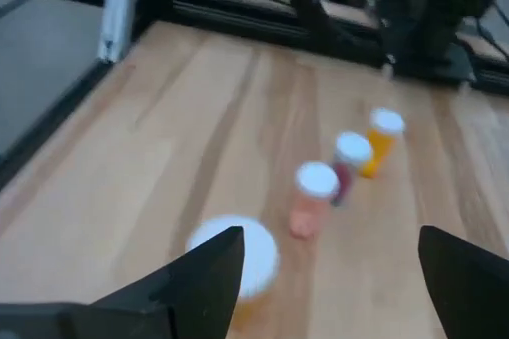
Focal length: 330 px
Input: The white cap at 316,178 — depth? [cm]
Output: Close to 20.8 centimeters.
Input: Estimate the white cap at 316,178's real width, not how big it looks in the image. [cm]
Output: Around 2.7 centimeters, I'd say.
